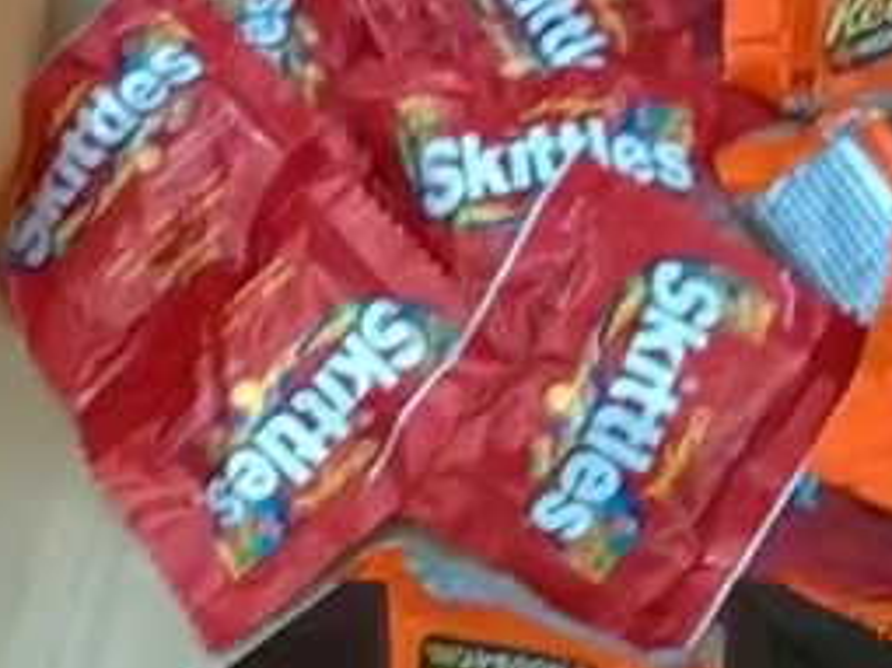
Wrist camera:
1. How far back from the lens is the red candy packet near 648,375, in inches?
8.4 in
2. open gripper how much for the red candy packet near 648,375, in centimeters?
6.8 cm
